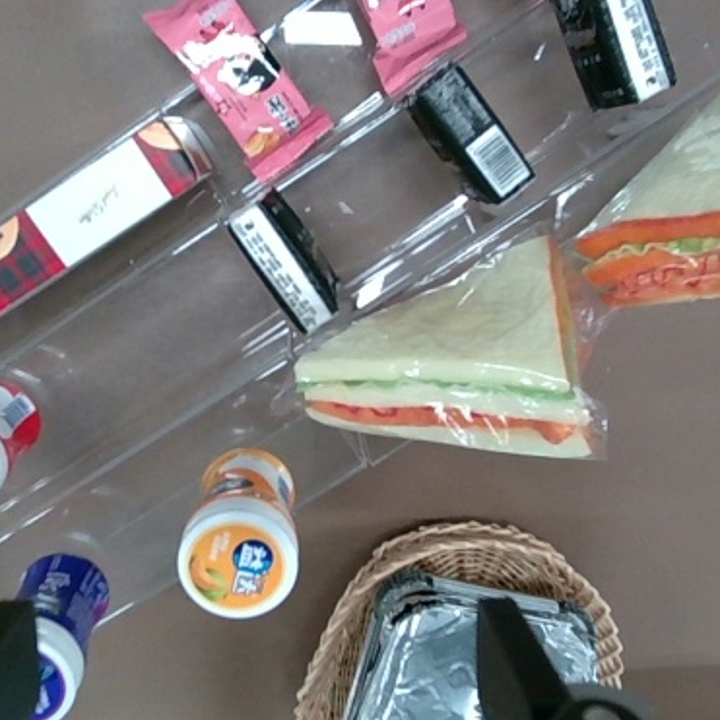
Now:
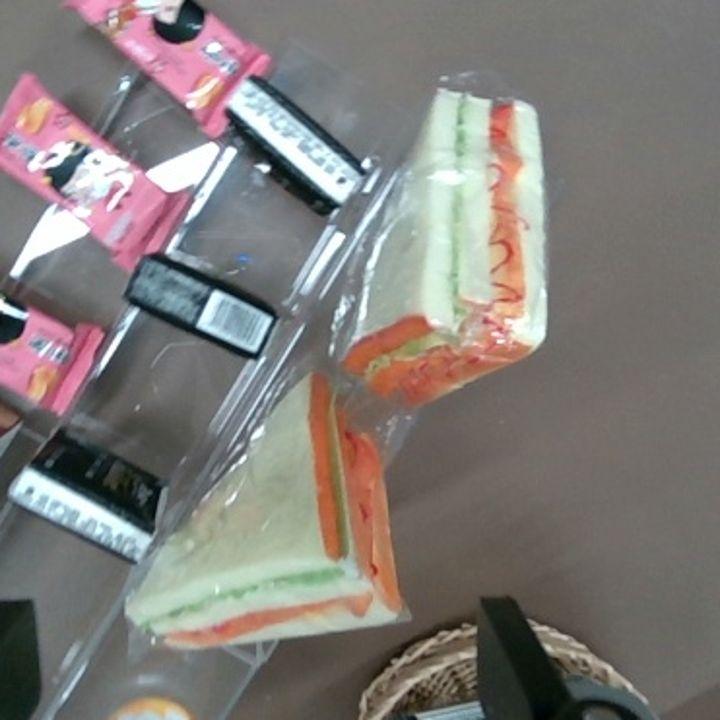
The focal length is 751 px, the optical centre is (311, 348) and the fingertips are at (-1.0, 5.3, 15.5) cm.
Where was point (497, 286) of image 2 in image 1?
out of view
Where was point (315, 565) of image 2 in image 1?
[550, 382]
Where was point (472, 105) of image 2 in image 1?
out of view
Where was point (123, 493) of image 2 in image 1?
[319, 268]
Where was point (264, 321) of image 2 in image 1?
[522, 173]
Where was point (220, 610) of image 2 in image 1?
[408, 393]
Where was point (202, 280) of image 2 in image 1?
[487, 111]
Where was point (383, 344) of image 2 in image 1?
[660, 232]
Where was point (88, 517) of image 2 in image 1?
[287, 272]
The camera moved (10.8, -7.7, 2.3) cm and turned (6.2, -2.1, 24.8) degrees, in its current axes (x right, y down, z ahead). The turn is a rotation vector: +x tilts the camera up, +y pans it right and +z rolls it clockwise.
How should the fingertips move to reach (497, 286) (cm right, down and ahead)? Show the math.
Same point in image 1: out of view, so can't triangulate
Depth ≈ 27.2 cm
Right of the camera = (x - centre x) * depth / focal length = (497 - 311) * 27.2 / 751 = 6.7 cm
Down from the camera = (y - centre y) * depth / focal length = (286 - 348) * 27.2 / 751 = -2.2 cm
From the fingertips = (right, down, depth) - fingertips = (6.7, -2.2, 27.2) - (-1.0, 5.3, 15.5) = (7.7, -7.5, 11.7) cm
Would the fingertips close on that exact spot? no
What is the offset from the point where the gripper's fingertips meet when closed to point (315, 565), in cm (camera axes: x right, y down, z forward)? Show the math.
Same point in image 1: (550, 382)
Lens distortion: small
Corrected for the turn = (550, 382) rotated by (-6.2, 2.1, -24.8) degrees = (590, 351)
Parallax in x = 590 - 315 = 275 px
Pixels from centre = 590 - 311 = 279 px
Depth = (focal length * move right - pixels from centre * move ahead) / parallax = (751 * 10.8 - 279 * 2.3) / 275 = (8110.8 - 641.7) / 275 = 7469.1 / 275 = 27.2 cm
Right of the camera = (x - centre x) * depth / focal length = (315 - 311) * 27.2 / 751 = 0.1 cm
Down from the camera = (y - centre y) * depth / focal length = (565 - 348) * 27.2 / 751 = 7.9 cm
From the fingertips = (right, down, depth) - fingertips = (0.1, 7.9, 27.2) - (-1.0, 5.3, 15.5) = (1.1, 2.6, 11.7) cm
Would the fingertips close on that exact spot? no
